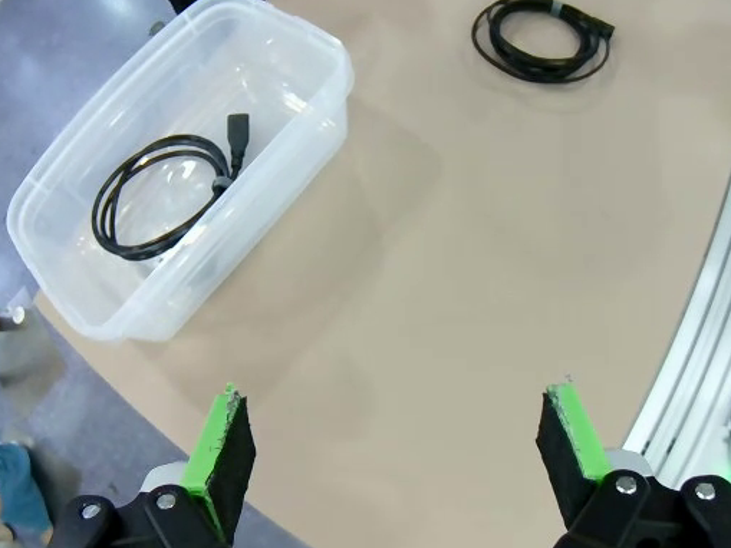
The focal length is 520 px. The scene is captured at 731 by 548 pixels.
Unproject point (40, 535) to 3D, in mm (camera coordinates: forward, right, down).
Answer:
(1320, -1076, 855)

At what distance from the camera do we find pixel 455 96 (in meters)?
0.523

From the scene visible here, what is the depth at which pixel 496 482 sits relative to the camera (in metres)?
0.404

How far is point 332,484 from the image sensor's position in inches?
16.59

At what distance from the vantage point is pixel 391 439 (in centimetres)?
42.7

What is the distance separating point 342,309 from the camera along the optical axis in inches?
18.44

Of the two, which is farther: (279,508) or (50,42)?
(50,42)

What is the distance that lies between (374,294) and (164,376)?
217 millimetres

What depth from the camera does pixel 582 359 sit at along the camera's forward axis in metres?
0.425

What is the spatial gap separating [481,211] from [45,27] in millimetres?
2590

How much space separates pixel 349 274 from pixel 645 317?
27.7cm

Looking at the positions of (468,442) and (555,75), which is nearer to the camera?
(468,442)

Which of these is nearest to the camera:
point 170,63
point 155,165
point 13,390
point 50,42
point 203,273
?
point 203,273

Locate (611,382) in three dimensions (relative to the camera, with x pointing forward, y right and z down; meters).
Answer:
(0.415, 0.214, 0.096)

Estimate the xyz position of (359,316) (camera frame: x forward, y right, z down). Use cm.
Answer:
(46.4, -0.5, 3.8)

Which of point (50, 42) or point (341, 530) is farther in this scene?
point (50, 42)

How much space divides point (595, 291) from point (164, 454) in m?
1.302

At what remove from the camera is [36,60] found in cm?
196.7

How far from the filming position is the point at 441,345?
447 millimetres

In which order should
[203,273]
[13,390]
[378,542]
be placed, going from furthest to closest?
[13,390]
[203,273]
[378,542]

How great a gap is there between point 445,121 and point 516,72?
0.099 metres

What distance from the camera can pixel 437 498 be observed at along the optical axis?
40.6 cm

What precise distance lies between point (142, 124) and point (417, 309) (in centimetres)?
34.7
